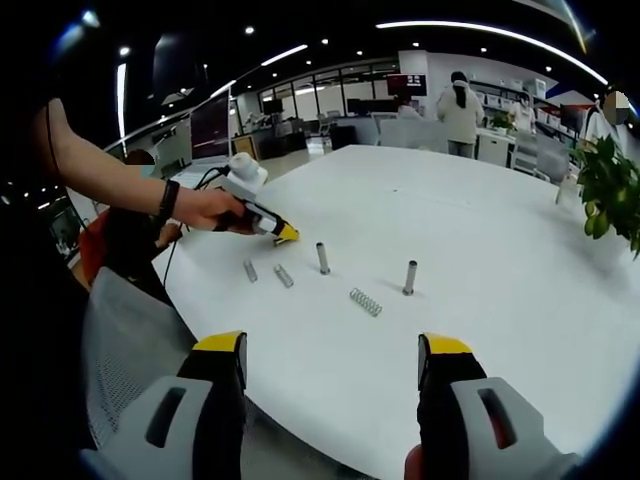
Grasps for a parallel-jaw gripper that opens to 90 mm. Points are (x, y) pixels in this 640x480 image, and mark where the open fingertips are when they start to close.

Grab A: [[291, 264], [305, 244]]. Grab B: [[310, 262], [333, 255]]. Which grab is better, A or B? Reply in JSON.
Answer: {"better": "B", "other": "misses"}

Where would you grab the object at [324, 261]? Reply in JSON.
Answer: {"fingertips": [[305, 265], [339, 254]]}

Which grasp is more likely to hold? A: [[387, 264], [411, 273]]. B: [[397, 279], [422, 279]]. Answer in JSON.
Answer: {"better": "B", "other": "finger_hits_object"}

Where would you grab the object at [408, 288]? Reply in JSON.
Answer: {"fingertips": [[397, 275], [423, 283]]}

